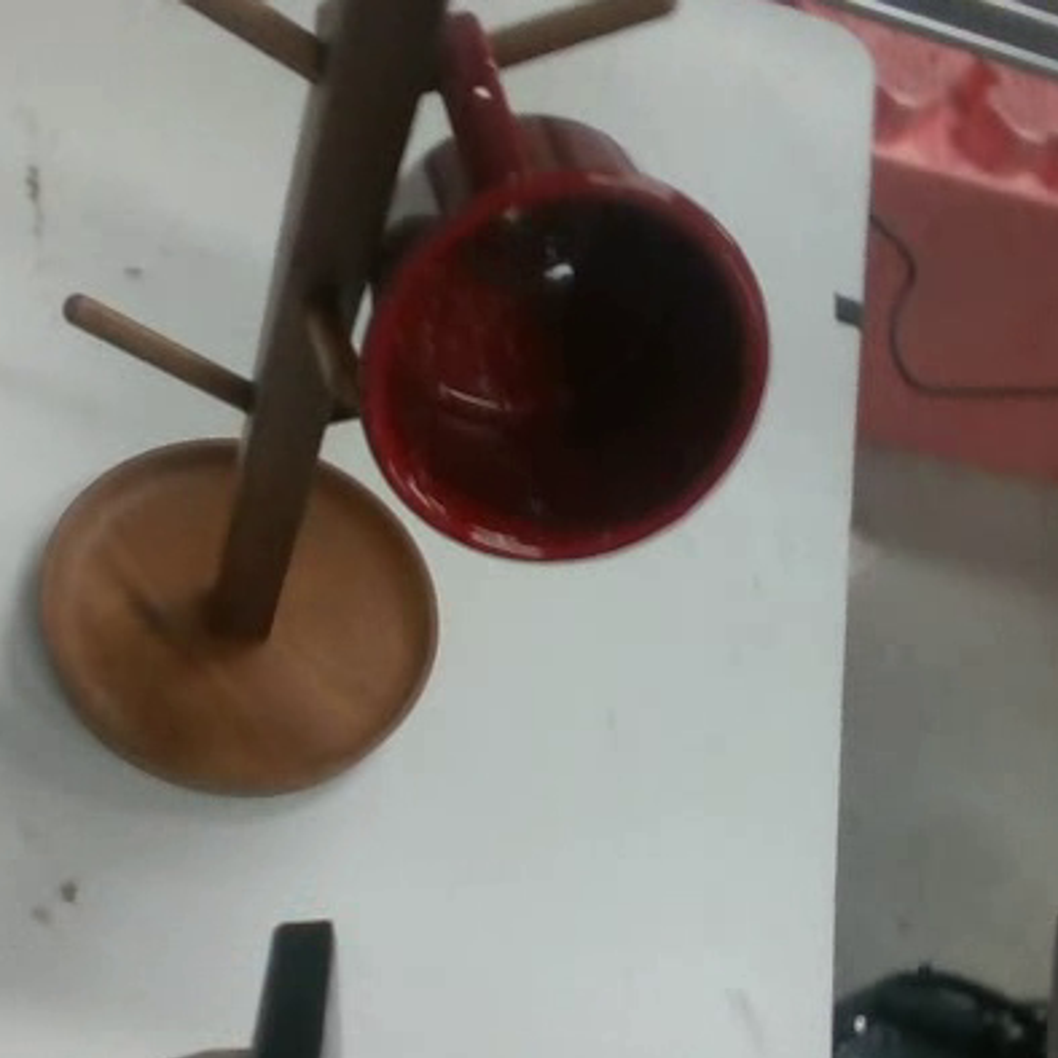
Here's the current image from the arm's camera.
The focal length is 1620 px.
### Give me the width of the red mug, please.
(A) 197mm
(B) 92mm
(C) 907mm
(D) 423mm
(B)

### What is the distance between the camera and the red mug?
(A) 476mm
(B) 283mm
(A)

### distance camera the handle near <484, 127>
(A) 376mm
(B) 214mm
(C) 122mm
(A)

